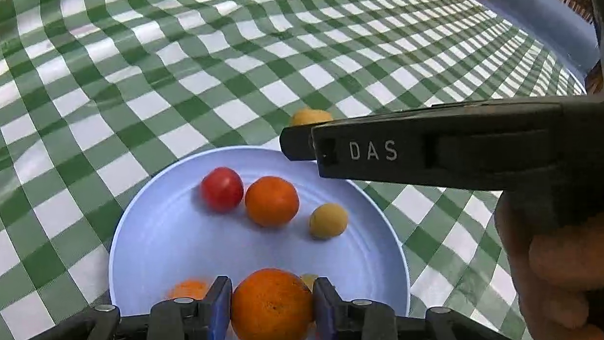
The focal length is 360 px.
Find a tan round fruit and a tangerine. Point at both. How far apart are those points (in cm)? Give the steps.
Tan round fruit: at (328, 220), depth ≈ 25.7 cm
Tangerine: at (271, 201), depth ≈ 24.7 cm
Offset across the image ≈ 4.3 cm
Depth offset = 25.7 - 24.7 = 1.0 cm
Straight-line distance = √(offset across the image² + depth offset²) = √(4.3² + 1.0²) = 4.4 cm
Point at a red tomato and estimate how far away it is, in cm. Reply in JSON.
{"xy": [223, 188], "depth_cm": 24.9}
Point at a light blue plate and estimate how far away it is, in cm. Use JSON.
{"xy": [168, 243], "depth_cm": 23.8}
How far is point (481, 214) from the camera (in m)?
0.321
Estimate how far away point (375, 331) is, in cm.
8.6
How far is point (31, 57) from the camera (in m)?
0.314
